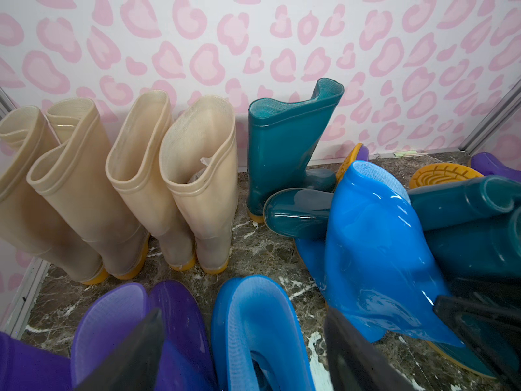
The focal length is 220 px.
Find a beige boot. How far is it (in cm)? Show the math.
Pixel: (201, 139)
Opposite edges: (197, 101), (199, 263)
Span in the image = √((199 − 197)² + (263 − 101)²) = 162 px
Physical span ≈ 25.1 cm
Distance = focal length × physical span / span in the image = 220 × 25.1 / 162 = 34.1 cm
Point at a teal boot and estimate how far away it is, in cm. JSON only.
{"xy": [287, 126], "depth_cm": 31.3}
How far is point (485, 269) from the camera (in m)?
0.19
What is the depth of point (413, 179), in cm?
48.8
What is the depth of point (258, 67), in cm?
45.3
